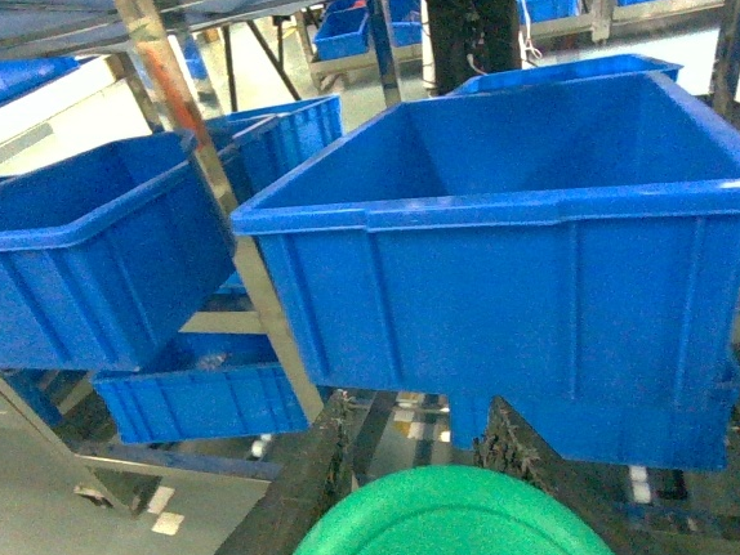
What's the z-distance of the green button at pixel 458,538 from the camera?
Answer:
about 6.5 centimeters
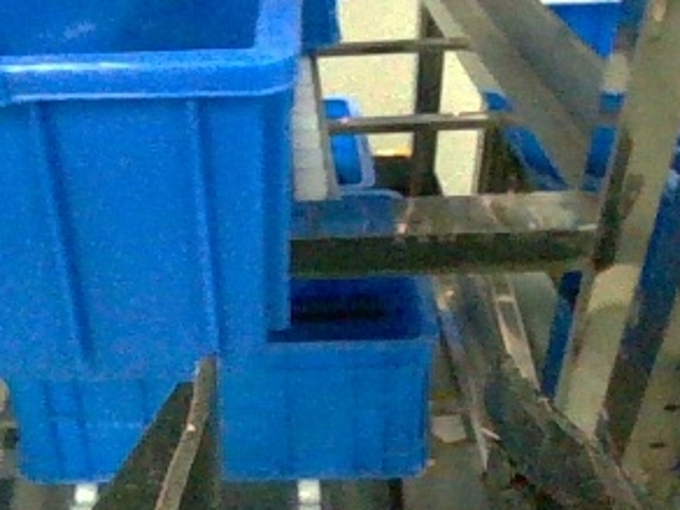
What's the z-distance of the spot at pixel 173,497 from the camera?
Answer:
about 7.4 centimeters
